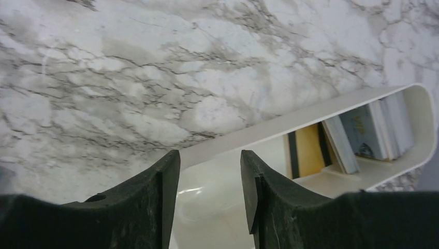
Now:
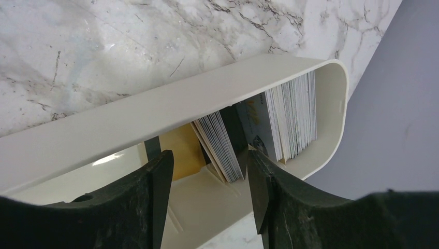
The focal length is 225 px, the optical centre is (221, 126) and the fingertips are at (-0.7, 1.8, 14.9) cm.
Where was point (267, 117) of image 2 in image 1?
[372, 126]
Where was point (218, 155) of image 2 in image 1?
[340, 152]
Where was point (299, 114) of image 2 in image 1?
[395, 125]
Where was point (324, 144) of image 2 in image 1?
[421, 149]
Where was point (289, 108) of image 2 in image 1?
[387, 120]
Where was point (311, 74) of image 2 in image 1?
[400, 96]
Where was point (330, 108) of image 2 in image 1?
[420, 120]
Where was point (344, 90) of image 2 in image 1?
[429, 106]
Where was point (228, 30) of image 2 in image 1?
[334, 77]
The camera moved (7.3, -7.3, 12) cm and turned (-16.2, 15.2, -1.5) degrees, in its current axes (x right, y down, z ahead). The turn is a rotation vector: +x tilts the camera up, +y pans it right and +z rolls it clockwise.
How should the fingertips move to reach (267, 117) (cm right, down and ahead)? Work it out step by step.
Same point in image 1: (372, 126)
Lens distortion: small
With the camera's turn undone = (372, 126) rotated by (16.2, -15.2, 1.5) degrees = (301, 67)
Shift in y = 67 − 117 = -50 px
Pixels from centre = 67 − 126 = -59 px
Depth = (focal length × move down − pixels from centre × move ahead) ÷ shift = (225 × (-7.3) − (-59) × 12) ÷ (-50) = (-1642.5 − (-708)) ÷ (-50) = -934.5 ÷ (-50) = 18.7 cm
Right of the camera = (x − centre x) × depth ÷ focal length = (267 − 221) × 18.7 ÷ 225 = 3.8 cm
Down from the camera = (y − centre y) × depth ÷ focal length = (117 − 126) × 18.7 ÷ 225 = -0.7 cm
From the fingertips = (right, down, depth) − fingertips = (3.8, -0.7, 18.7) − (-0.7, 1.8, 14.9) = (4.5, -2.5, 3.8) cm
Would the fingertips close on that exact spot? no
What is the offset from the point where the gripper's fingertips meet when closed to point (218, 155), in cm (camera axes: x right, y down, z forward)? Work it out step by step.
Same point in image 1: (340, 152)
Lens distortion: small
With the camera's turn undone = (340, 152) rotated by (16.2, -15.2, 1.5) degrees = (272, 90)
Shift in y = 90 − 155 = -65 px
Pixels from centre = 90 − 126 = -36 px
Depth = (focal length × move down − pixels from centre × move ahead) ÷ shift = (225 × (-7.3) − (-36) × 12) ÷ (-65) = (-1642.5 − (-432)) ÷ (-65) = -1210.5 ÷ (-65) = 18.6 cm
Right of the camera = (x − centre x) × depth ÷ focal length = (218 − 221) × 18.6 ÷ 225 = -0.2 cm
Down from the camera = (y − centre y) × depth ÷ focal length = (155 − 126) × 18.6 ÷ 225 = 2.4 cm
From the fingertips = (right, down, depth) − fingertips = (-0.2, 2.4, 18.6) − (-0.7, 1.8, 14.9) = (0.5, 0.6, 3.7) cm
Would the fingertips close on that exact spot? no
